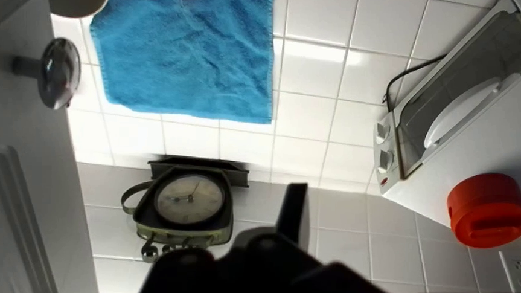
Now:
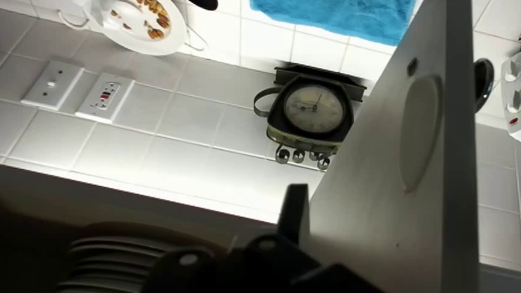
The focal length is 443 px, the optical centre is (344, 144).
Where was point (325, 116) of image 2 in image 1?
[202, 205]
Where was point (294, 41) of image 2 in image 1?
[164, 131]
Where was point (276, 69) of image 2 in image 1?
[150, 163]
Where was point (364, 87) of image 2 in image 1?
[246, 171]
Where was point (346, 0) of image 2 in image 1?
[203, 83]
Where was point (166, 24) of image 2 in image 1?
hidden
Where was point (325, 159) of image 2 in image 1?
hidden
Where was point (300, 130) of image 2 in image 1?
[173, 223]
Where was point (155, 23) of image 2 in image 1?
hidden
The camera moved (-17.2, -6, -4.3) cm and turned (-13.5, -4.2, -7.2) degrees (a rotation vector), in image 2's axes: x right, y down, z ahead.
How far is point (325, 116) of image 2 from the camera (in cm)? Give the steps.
In image 1: (202, 205)
Lens distortion: small
With the camera's turn undone = (202, 205) rotated by (13.5, 4.2, 7.2) degrees = (237, 84)
Parallax in x = 237 − 325 = -88 px
Pixels from centre = 237 − 344 = -107 px
Depth = (focal length × move right − pixels from centre × move ahead) / parallax = (443 × (-17.2) − (-107) × (-4.3)) / (-88) = (-7619.6 − 460.1) / (-88) = -8079.7 / (-88) = 91.8 cm
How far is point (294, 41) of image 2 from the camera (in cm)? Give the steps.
In image 1: (164, 131)
Lens distortion: small
With the camera's turn undone = (164, 131) rotated by (13.5, 4.2, 7.2) degrees = (204, 5)
Parallax in x = 204 − 294 = -90 px
Pixels from centre = 204 − 344 = -140 px
Depth = (focal length × move right − pixels from centre × move ahead) / parallax = (443 × (-17.2) − (-140) × (-4.3)) / (-90) = (-7619.6 − 602) / (-90) = -8221.6 / (-90) = 91.4 cm
